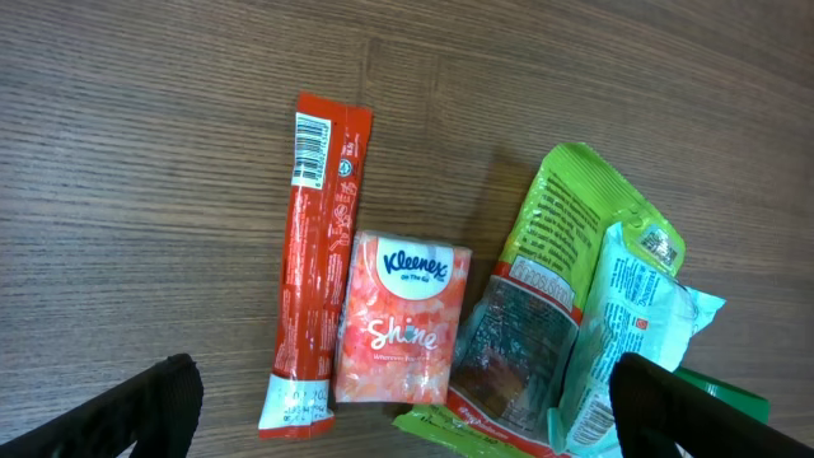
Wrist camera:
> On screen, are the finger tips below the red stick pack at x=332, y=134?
Yes.
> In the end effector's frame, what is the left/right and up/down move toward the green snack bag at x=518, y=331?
5.6cm right, 6.4cm down.
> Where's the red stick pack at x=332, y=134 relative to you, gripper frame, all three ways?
3.4cm left, 2.9cm up, 11.6cm forward.
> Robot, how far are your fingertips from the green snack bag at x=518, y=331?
Around 12.6cm.
